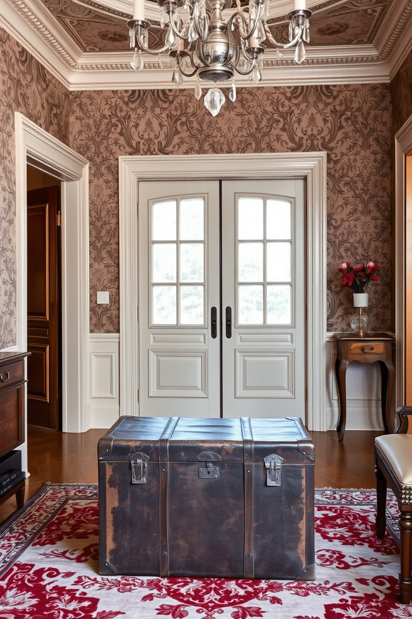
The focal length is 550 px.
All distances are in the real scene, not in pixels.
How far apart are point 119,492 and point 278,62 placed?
4036 mm

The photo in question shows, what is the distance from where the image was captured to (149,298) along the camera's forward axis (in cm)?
527

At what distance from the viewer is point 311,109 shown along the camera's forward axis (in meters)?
5.05

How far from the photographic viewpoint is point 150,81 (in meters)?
5.08

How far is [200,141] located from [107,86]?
1.02m

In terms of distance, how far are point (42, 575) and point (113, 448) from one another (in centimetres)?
67

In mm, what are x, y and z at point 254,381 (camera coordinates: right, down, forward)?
(460, 683, 5228)

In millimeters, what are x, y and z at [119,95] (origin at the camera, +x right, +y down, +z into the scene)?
(-817, -2015, 5168)

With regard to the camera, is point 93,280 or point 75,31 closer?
point 75,31

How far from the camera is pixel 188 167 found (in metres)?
5.13

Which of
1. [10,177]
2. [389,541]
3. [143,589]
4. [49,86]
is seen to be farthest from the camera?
[49,86]

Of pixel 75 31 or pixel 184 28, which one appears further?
pixel 75 31

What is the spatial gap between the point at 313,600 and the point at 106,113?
4.42 meters

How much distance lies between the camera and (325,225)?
5.05m

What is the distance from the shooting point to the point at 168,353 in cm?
528

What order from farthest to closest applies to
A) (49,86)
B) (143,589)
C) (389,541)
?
(49,86) → (389,541) → (143,589)

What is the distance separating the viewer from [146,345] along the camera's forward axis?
5.30 m

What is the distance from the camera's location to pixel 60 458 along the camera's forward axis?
435 centimetres

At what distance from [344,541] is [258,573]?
2.08 ft

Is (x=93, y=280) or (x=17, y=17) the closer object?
(x=17, y=17)

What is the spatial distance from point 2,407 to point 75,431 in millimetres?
2202

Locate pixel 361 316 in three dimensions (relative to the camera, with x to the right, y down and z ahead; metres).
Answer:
(1.38, 0.06, 4.88)

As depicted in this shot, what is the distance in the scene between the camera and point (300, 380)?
5.20 meters
